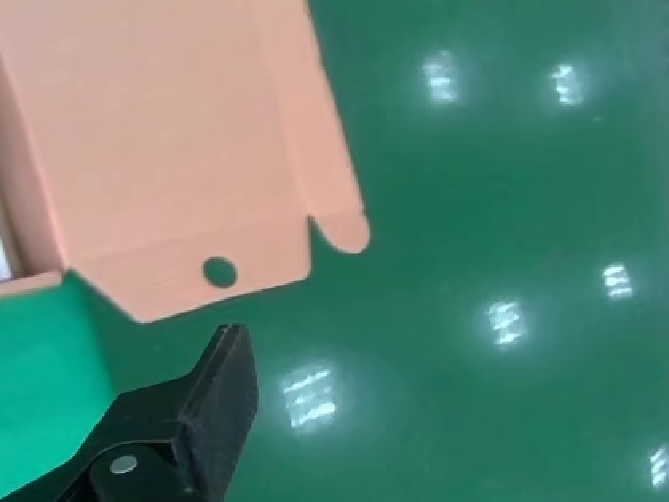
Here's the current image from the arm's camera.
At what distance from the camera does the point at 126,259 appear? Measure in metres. I'd estimate 0.436 metres.
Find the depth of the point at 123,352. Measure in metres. That's 0.484 metres.
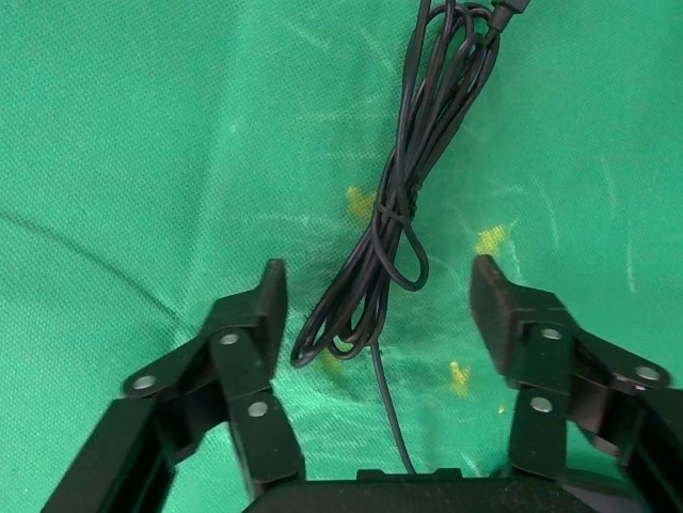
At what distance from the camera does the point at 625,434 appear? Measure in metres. I'd estimate 0.098 metres.
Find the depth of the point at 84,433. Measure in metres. That's 0.174 metres.
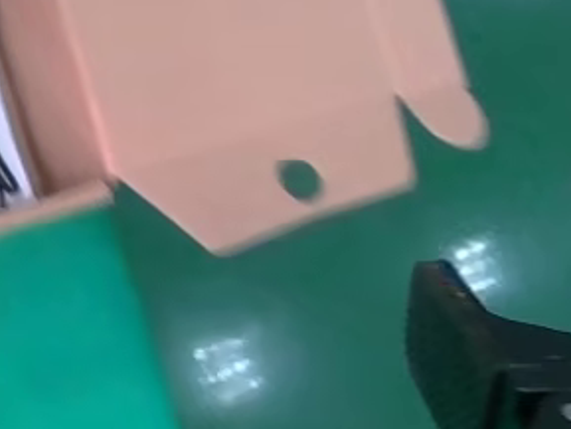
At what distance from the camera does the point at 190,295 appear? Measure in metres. I'd estimate 0.425 metres.
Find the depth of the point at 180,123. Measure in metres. That's 0.370 metres.
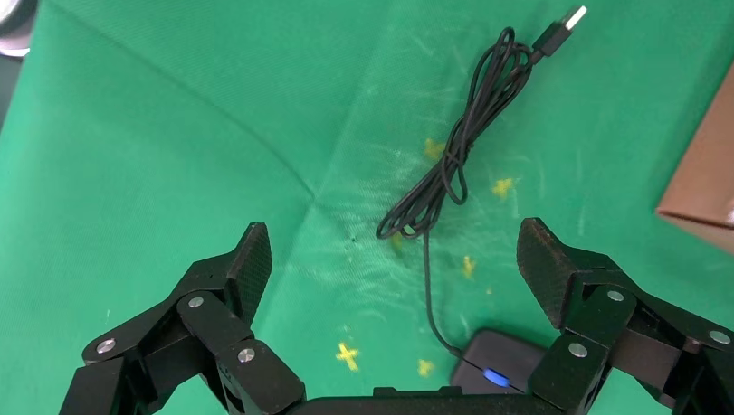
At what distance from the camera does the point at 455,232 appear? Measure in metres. I'd estimate 0.268 metres.
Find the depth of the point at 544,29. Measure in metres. That's 0.253 metres.
